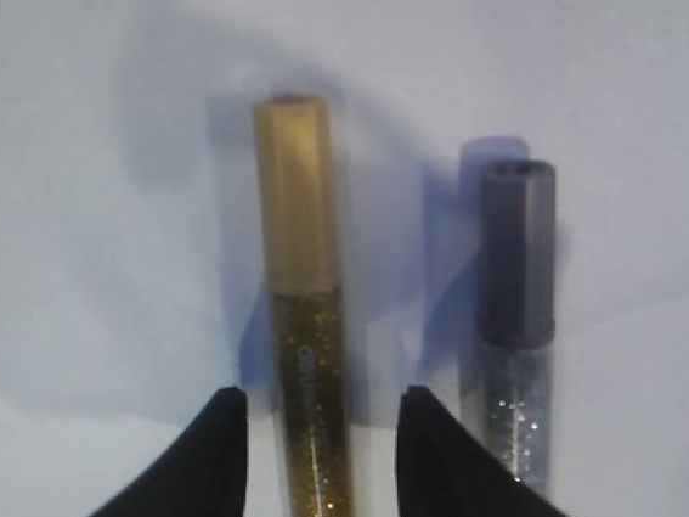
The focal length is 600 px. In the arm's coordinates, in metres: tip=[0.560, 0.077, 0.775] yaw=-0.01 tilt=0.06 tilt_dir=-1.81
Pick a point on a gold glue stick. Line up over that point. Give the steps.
Gold glue stick: pixel (306, 364)
Where the gripper would land: (324, 429)
Gap right in the picture ≈ -0.003 m
Gap up in the picture ≈ 0.017 m
Picture right, in the arm's axes = (cos(yaw), sin(yaw)) = (cos(-0.01), sin(-0.01)) = (1.000, -0.010)
Picture up, in the arm's axes = (-sin(yaw), cos(yaw)) = (0.010, 1.000)
Move = gap right × picture right + gap up × picture up = -0.003 × (1.000, -0.010) + 0.017 × (0.010, 1.000) = (-0.003, 0.017) m
Target = tip + move = (0.560, 0.077) + (-0.003, 0.017) = (0.557, 0.094) m
Length of the move = √((-0.003)² + 0.017²) = 0.017 m
Lined up before moving (within 0.02 m)? 0.017 < 0.02, so yes
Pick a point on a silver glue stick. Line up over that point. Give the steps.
Silver glue stick: pixel (517, 305)
Where the gripper would land: (324, 429)
Gap right in the picture ≈ 0.035 m
Gap up in the picture ≈ 0.028 m
Picture right, in the arm's axes = (cos(yaw), sin(yaw)) = (cos(-0.01), sin(-0.01)) = (1.000, -0.010)
Picture up, in the arm's axes = (-sin(yaw), cos(yaw)) = (0.010, 1.000)
Move = gap right × picture right + gap up × picture up = 0.035 × (1.000, -0.010) + 0.028 × (0.010, 1.000) = (0.035, 0.028) m
Target = tip + move = (0.560, 0.077) + (0.035, 0.028) = (0.595, 0.105) m
Length of the move = √(0.035² + 0.028²) = 0.045 m
Lined up before moving (within 0.02 m)? 0.045 ≥ 0.02, so no
